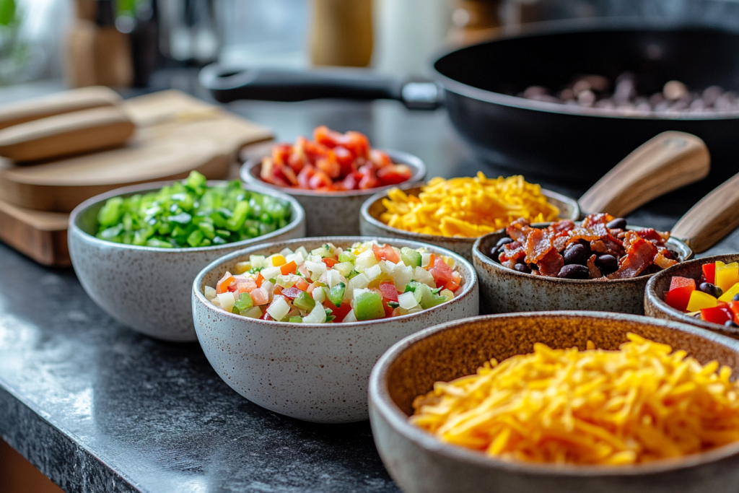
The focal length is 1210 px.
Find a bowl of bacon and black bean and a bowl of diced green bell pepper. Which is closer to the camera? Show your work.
Bowl of bacon and black bean: pixel (573, 265), depth ≈ 59.5 cm
Bowl of diced green bell pepper: pixel (170, 244), depth ≈ 67.0 cm
Compare the depths: 59.5 < 67.0
Answer: bowl of bacon and black bean
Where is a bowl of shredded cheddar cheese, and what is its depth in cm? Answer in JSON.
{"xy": [461, 210], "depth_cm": 67.6}
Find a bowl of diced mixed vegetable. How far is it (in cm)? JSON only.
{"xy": [323, 316], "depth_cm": 56.2}
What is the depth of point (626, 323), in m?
0.528
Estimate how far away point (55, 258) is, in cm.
80.4
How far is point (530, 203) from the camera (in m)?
0.693
